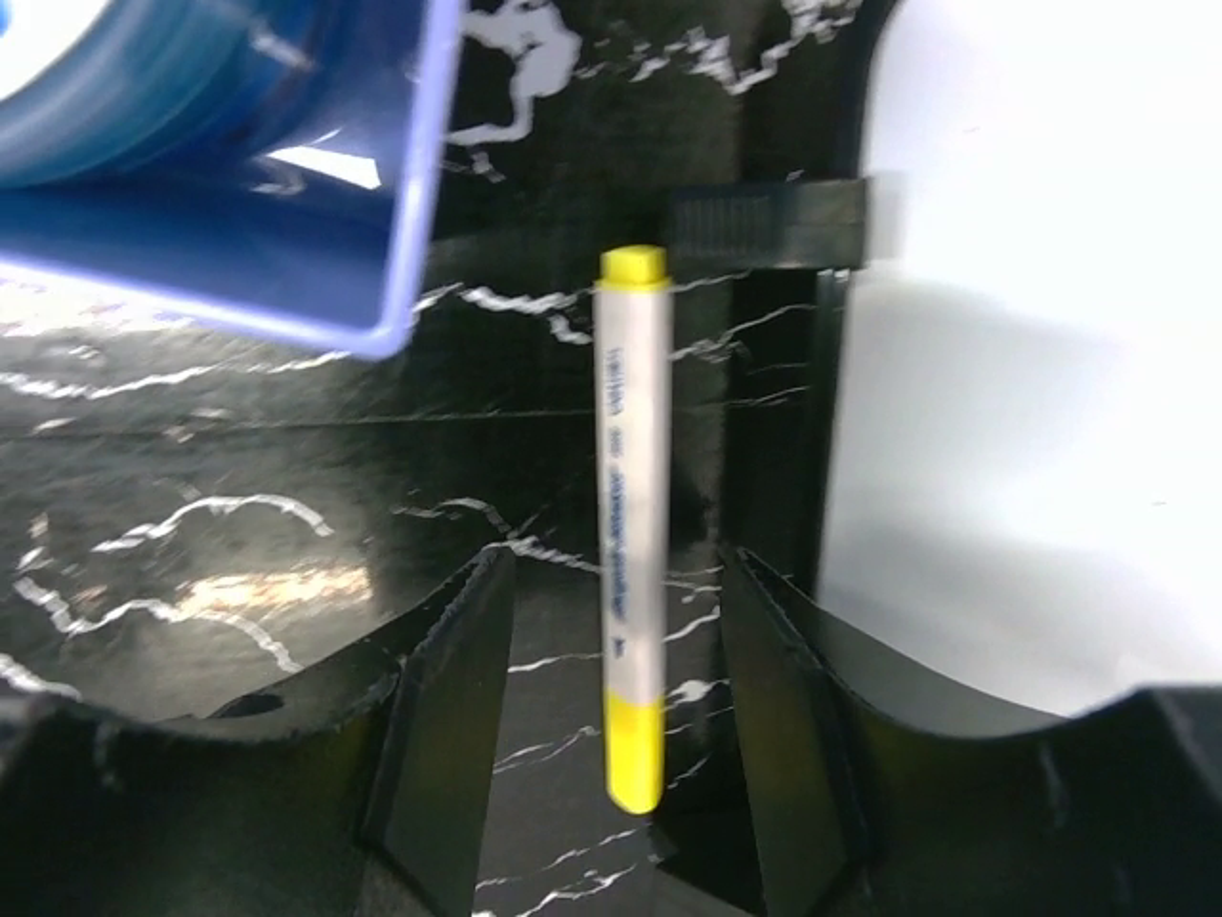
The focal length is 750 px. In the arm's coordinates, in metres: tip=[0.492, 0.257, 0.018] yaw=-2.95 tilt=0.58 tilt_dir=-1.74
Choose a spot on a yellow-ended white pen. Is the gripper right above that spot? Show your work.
Yellow-ended white pen: pixel (634, 319)
Where the gripper would land: (609, 564)
Offset right in the picture ~ 0.003 m
Offset up in the picture ~ 0.049 m
Picture right, in the arm's axes = (cos(yaw), sin(yaw)) = (cos(-2.95), sin(-2.95)) = (-0.982, -0.190)
Picture up, in the arm's axes = (-sin(yaw), cos(yaw)) = (0.190, -0.982)
Move = offset right * picture right + offset up * picture up = 0.003 * (-0.982, -0.190) + 0.049 * (0.190, -0.982) = (0.006, -0.049) m
Goal = tip + move = (0.492, 0.257) + (0.006, -0.049) = (0.498, 0.208) m
Length of the move = sqrt(0.006**2 + (-0.049)**2) = 0.049 m
Lined up (within 0.02 m)? 0.049 >= 0.02, so no
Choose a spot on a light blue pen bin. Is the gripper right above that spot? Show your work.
Light blue pen bin: pixel (222, 163)
Where the gripper would land: (609, 564)
Offset right in the picture ~ -0.060 m
Offset up in the picture ~ 0.075 m
Picture right, in the arm's axes = (cos(yaw), sin(yaw)) = (cos(-2.95), sin(-2.95)) = (-0.982, -0.190)
Picture up, in the arm's axes = (-sin(yaw), cos(yaw)) = (0.190, -0.982)
Move = offset right * picture right + offset up * picture up = -0.060 * (-0.982, -0.190) + 0.075 * (0.190, -0.982) = (0.073, -0.062) m
Goal = tip + move = (0.492, 0.257) + (0.073, -0.062) = (0.565, 0.195) m
Length of the move = sqrt(0.073**2 + (-0.062)**2) = 0.096 m
Lined up (within 0.02 m)? 0.096 >= 0.02, so no
